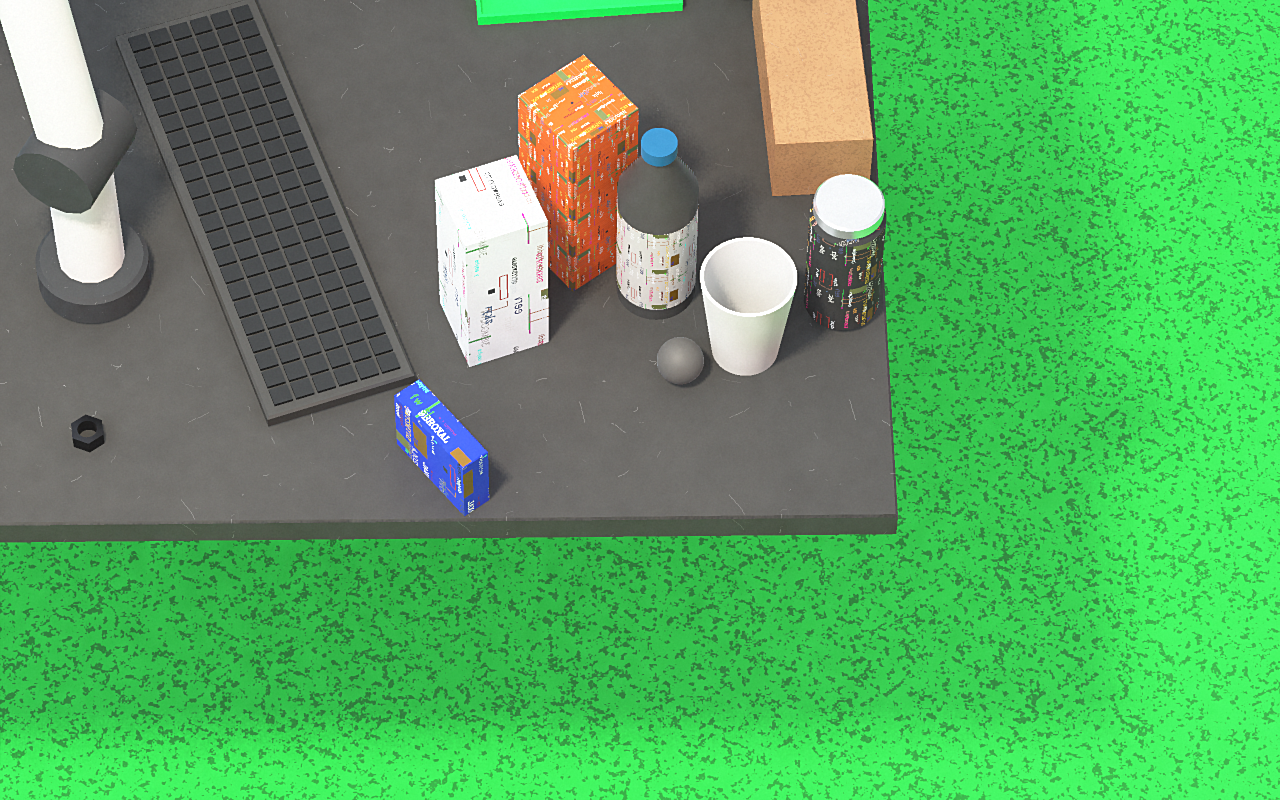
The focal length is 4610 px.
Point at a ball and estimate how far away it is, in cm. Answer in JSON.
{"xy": [680, 360], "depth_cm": 385.8}
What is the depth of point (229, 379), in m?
3.886
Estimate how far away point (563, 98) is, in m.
3.803
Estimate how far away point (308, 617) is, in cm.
455.4
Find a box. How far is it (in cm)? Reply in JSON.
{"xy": [577, 164], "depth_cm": 379.5}
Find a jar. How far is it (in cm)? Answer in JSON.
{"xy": [845, 252], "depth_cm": 382.1}
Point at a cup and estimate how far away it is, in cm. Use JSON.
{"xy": [747, 302], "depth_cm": 390.3}
